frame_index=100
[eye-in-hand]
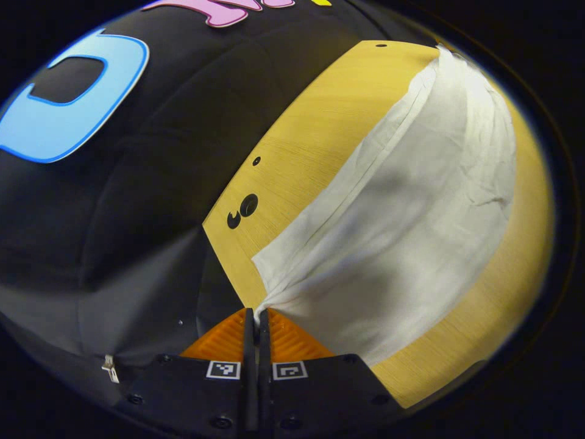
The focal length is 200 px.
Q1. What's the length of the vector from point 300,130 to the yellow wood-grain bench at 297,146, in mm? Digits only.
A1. 61

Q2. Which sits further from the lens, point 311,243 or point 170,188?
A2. point 170,188

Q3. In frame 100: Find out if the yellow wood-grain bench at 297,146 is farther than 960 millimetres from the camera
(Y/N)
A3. N.

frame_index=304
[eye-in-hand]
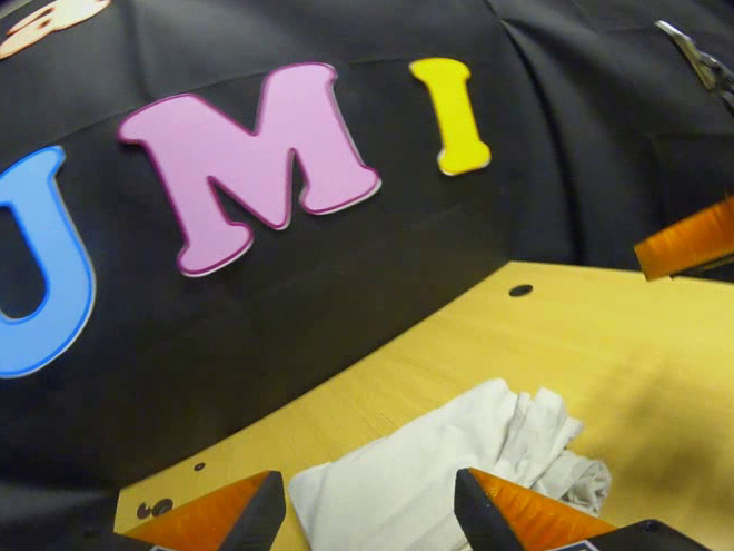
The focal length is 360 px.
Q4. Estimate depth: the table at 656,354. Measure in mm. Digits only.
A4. 351

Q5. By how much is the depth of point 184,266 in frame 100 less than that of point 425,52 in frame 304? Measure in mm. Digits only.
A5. 149

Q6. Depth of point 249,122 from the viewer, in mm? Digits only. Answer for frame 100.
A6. 397

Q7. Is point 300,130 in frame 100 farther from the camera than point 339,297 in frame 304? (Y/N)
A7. N.

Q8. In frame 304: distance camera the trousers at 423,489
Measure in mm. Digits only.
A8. 267

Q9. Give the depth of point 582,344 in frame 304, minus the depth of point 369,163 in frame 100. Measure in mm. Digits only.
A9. 191

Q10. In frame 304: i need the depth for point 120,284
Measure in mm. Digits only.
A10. 382

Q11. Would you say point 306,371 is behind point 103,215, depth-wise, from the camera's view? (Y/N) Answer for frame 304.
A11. Y.

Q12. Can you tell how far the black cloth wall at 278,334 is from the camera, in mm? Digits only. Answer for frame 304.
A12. 533

